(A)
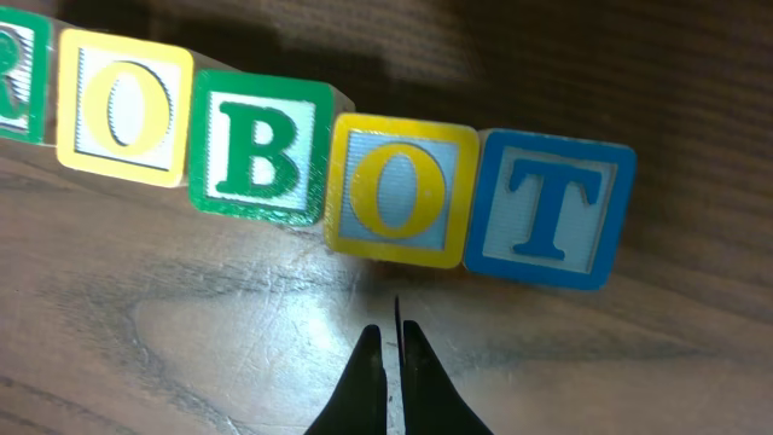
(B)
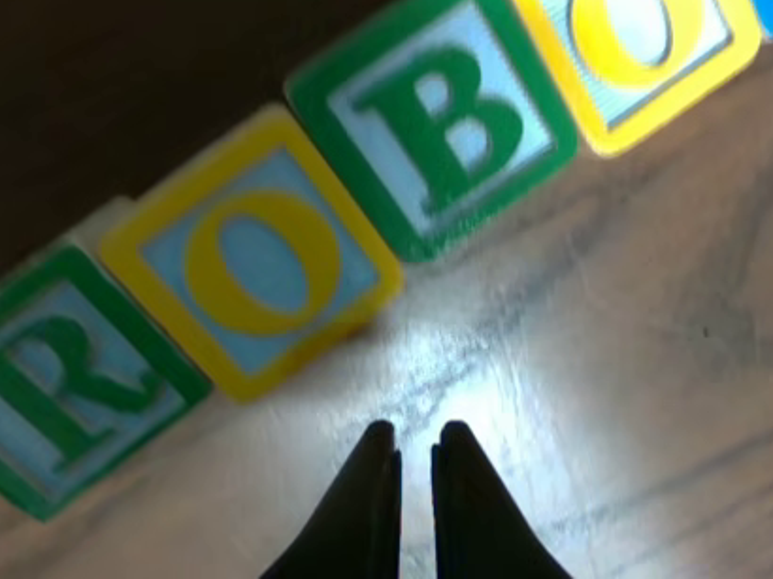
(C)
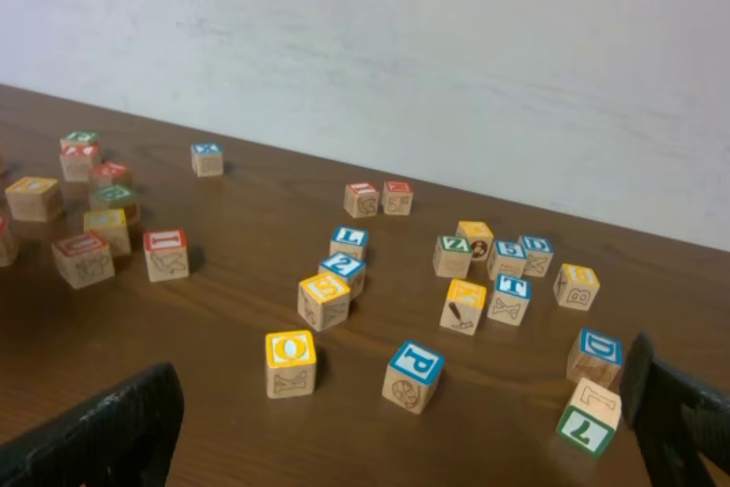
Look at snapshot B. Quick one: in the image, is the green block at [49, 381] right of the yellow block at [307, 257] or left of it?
left

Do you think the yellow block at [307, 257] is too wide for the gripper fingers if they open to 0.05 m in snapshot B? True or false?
False

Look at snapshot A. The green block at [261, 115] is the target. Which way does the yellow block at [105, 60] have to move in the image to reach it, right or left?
right

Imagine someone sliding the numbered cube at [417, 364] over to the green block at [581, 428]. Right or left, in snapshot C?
right

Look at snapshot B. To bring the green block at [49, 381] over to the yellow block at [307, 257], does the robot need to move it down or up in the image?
up

